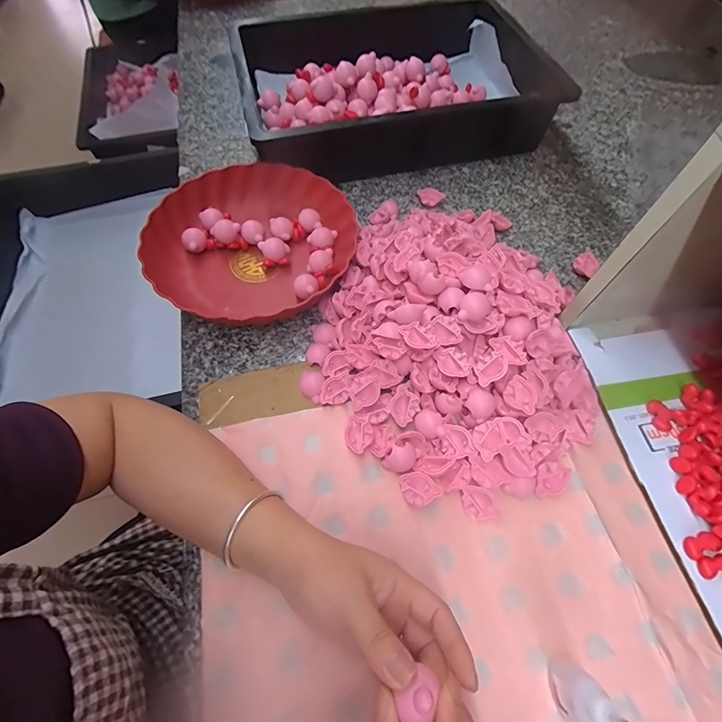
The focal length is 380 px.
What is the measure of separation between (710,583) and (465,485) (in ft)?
0.66

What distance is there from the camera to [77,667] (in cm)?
20.7

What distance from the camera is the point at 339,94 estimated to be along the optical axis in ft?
1.68

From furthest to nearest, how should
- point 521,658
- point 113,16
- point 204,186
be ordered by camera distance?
point 113,16 > point 204,186 > point 521,658

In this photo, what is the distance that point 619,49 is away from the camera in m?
0.72

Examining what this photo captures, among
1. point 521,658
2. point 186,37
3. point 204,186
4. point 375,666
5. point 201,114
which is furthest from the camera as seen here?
point 186,37

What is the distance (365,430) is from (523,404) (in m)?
0.15

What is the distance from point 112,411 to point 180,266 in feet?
0.72

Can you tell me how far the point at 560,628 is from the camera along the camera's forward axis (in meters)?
0.30

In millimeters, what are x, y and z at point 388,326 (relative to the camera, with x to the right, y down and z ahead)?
(27, -33, 371)

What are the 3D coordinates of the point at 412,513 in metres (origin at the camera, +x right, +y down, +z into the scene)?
(0.046, 0.135, 0.338)

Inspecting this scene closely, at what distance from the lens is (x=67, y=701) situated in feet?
0.65

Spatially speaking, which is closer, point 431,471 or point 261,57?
point 431,471

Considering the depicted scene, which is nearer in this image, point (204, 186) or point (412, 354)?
point (412, 354)

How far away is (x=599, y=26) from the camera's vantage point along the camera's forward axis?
2.494 ft

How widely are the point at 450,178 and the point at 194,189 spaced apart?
351mm

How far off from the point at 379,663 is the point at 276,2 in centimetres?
107.5

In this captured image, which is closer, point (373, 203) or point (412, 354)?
point (412, 354)

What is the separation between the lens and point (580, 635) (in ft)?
0.97

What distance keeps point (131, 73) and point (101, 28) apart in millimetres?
410

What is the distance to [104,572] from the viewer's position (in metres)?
0.42

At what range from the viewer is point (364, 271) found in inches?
17.60

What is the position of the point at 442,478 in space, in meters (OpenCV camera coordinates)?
(0.073, 0.106, 0.344)
